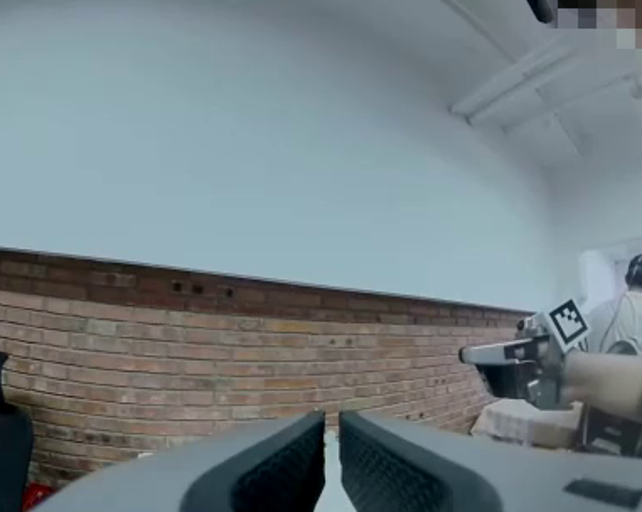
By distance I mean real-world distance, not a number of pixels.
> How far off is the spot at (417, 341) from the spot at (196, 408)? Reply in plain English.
It's about 1.113 m.
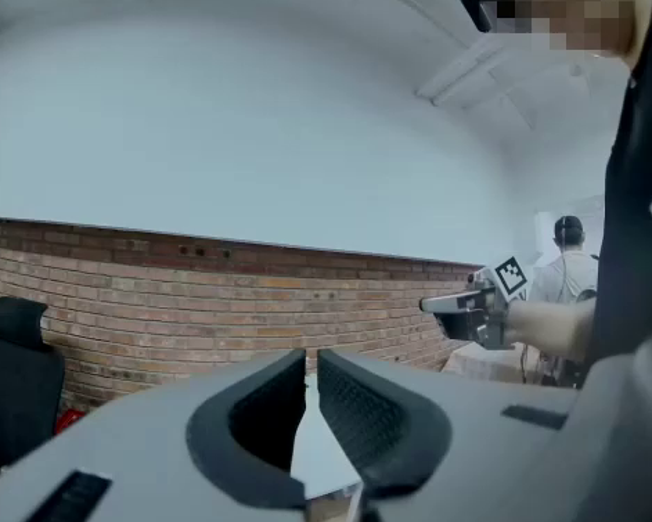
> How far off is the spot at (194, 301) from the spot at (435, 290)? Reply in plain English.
It's about 1.562 m.
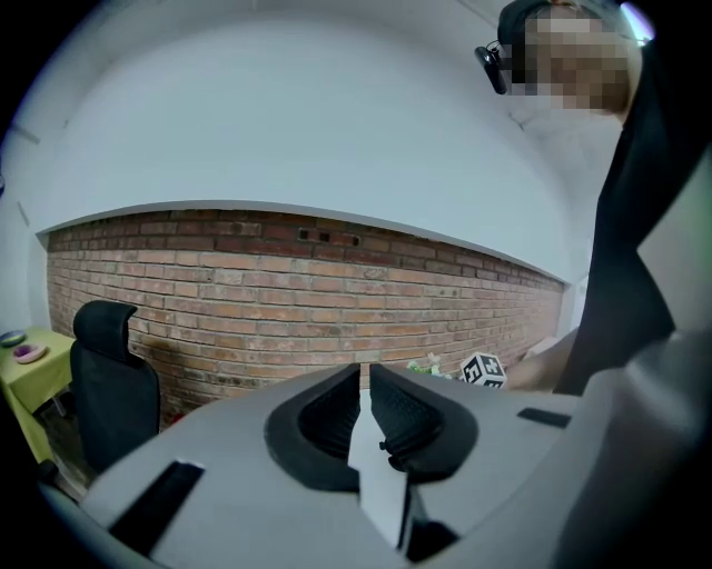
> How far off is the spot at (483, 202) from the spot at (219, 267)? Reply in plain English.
It's about 1.155 m.
